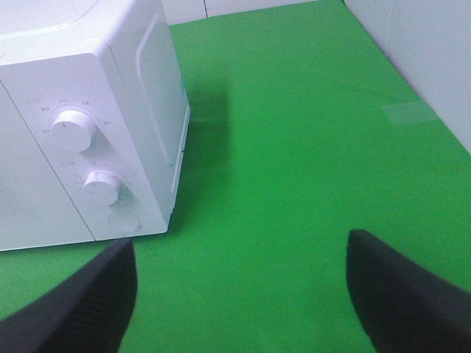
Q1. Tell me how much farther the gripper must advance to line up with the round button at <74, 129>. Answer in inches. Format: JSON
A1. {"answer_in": 8.8}

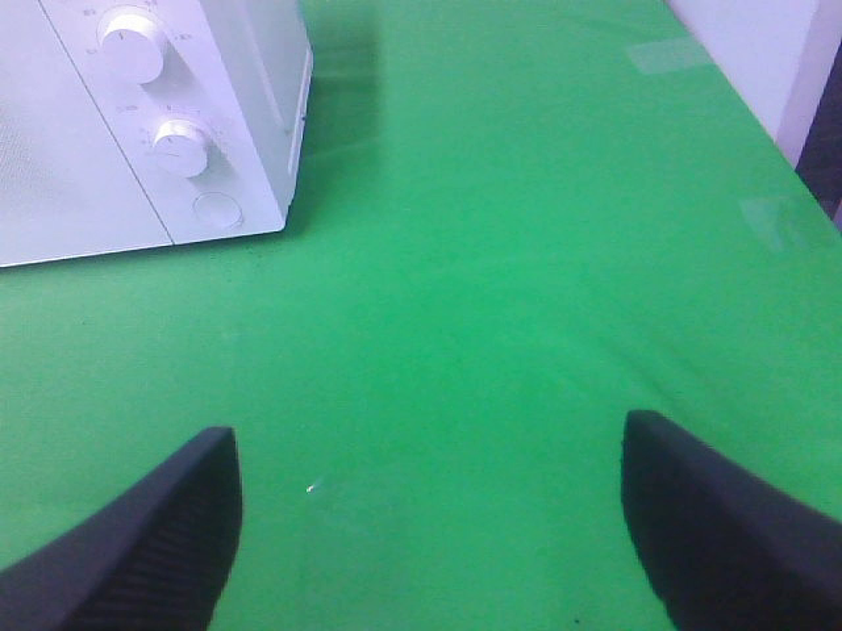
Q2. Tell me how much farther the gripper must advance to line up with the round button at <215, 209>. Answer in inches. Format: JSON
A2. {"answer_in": 15.6}

